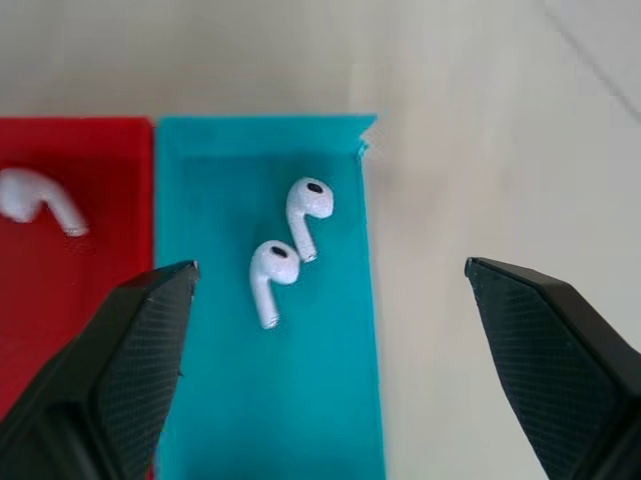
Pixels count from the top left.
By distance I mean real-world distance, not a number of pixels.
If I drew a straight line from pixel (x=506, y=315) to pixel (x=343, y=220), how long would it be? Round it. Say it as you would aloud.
Ten centimetres
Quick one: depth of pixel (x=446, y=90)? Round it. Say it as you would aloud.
Nineteen centimetres
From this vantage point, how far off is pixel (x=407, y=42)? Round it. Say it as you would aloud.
Twenty centimetres
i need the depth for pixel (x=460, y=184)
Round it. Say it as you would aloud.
Eighteen centimetres
